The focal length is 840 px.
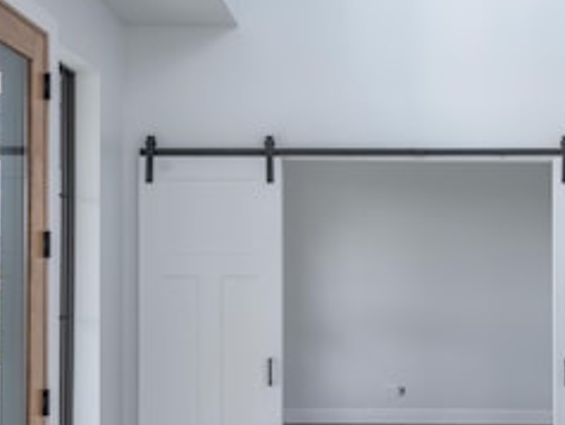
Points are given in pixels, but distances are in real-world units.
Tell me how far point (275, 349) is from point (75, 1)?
195 centimetres

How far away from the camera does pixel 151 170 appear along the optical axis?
4591 mm

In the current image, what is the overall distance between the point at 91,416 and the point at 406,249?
14.1 feet

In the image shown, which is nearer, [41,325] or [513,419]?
[41,325]

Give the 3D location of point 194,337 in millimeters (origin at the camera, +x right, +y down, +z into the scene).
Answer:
(-453, 668, 4536)

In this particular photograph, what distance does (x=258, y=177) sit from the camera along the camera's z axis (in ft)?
14.9

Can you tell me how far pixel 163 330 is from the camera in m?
4.55

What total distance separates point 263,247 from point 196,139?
67 cm

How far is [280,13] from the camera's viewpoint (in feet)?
15.2

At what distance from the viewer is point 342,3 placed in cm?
459

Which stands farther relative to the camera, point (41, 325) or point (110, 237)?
point (110, 237)

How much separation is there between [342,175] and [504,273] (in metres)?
1.77

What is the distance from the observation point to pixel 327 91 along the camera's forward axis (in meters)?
4.56

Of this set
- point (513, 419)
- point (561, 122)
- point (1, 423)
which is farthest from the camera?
point (513, 419)

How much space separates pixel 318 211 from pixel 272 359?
11.8ft

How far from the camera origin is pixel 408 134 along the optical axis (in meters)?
4.49

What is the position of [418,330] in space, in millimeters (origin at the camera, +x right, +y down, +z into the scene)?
(1284, 1109, 7761)

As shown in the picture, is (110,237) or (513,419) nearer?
(110,237)

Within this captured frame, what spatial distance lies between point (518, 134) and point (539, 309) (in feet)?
11.9

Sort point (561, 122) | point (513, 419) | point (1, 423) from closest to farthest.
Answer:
point (1, 423) < point (561, 122) < point (513, 419)

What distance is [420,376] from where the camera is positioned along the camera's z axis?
25.3 feet

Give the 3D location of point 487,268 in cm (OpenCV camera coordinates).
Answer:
(193, 53, 771)

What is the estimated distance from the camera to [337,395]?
7822mm
